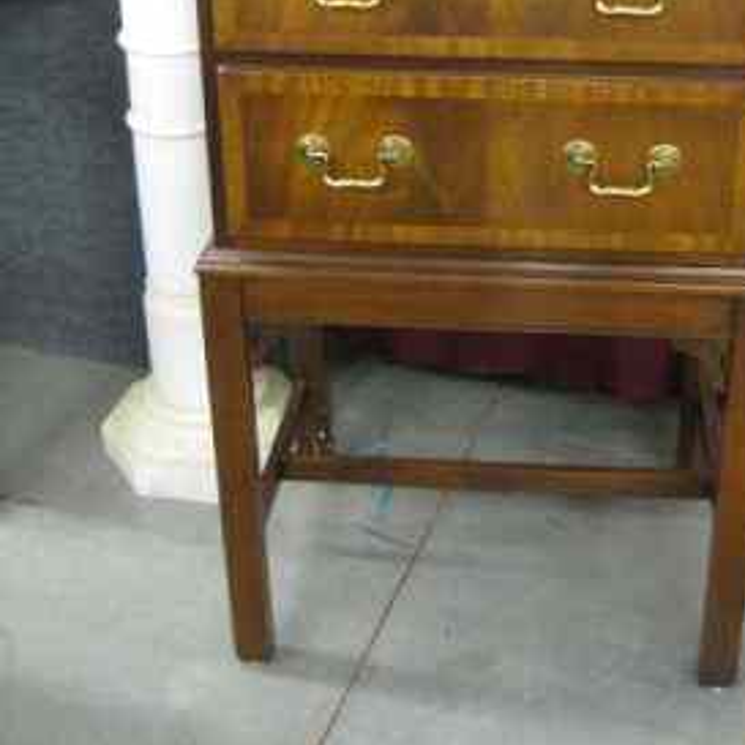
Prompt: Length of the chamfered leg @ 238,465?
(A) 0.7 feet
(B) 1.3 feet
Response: (B) 1.3 feet

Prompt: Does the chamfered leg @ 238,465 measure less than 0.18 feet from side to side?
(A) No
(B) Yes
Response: (B) Yes

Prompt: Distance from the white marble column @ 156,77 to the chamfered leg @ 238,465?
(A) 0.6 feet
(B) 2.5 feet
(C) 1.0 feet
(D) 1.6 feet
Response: (D) 1.6 feet

